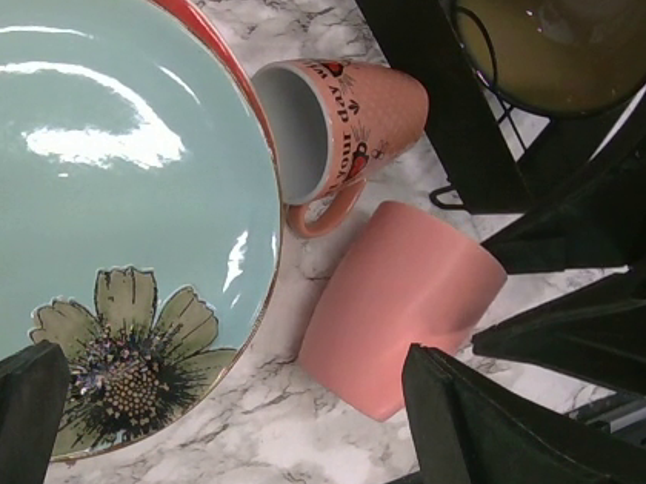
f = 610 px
Toward the flower: must the lettered salmon mug at pixel column 342, row 116 shift left or right in the frame?
left
Pick the flower as your reference: is the pink mug at pixel column 414, row 283 to the left or to the right in the frame?
right
Is the pink mug at pixel column 414, row 283 over 200 mm across? Write 1 for yes and 0 for no.
0
Down or up in the picture: which way must the pink mug at pixel column 414, row 283 go to end up at the lettered salmon mug at pixel column 342, row 116?
up
In this photo, which way must the lettered salmon mug at pixel column 342, row 116 travel vertically to reach the flower: up or down?
down
